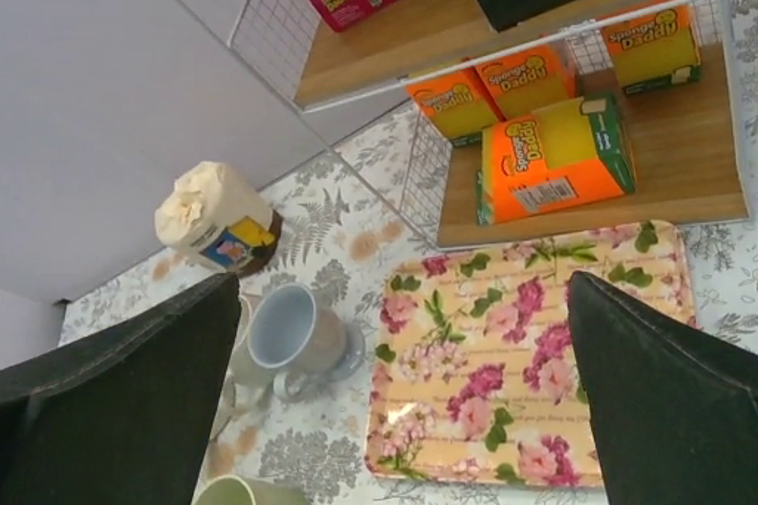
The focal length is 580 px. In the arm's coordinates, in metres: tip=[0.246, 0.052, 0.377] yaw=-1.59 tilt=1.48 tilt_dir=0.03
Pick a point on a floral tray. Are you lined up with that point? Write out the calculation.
Floral tray: at (476, 397)
Going straight down, the gripper lands at: (671, 486)
Offset right in the image ≈ -0.146 m
Offset up in the image ≈ 0.084 m
Image right, in the arm's axes = (cos(yaw), sin(yaw)) = (cos(-1.59), sin(-1.59)) = (-0.019, -1.000)
Image up, in the arm's axes = (-sin(yaw), cos(yaw)) = (1.000, -0.019)
Move = offset right * image right + offset up * image up = -0.146 * (-0.019, -1.000) + 0.084 * (1.000, -0.019) = (0.087, 0.144) m
New position = tip + move = (0.246, 0.052) + (0.087, 0.144) = (0.333, 0.196) m
Length of the move = sqrt(0.087^2 + 0.144^2) = 0.168 m
Lined up (within 0.02 m)? 0.168 >= 0.02, so no
